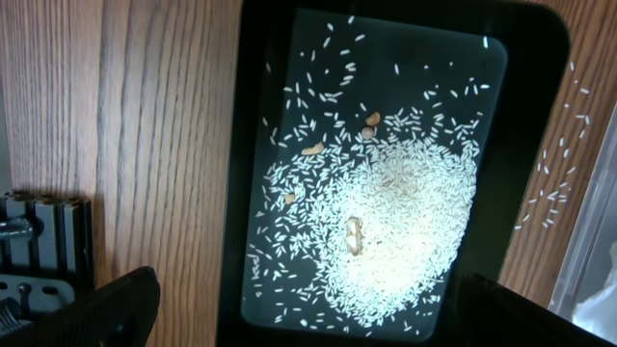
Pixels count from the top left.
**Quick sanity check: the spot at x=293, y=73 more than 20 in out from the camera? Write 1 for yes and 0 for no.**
0

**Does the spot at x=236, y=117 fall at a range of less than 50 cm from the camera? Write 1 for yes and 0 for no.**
1

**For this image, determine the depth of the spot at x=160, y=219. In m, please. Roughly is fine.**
0.24

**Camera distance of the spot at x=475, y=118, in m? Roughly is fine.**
0.23

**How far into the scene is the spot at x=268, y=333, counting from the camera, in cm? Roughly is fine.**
27

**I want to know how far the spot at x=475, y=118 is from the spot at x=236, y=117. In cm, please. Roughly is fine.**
17

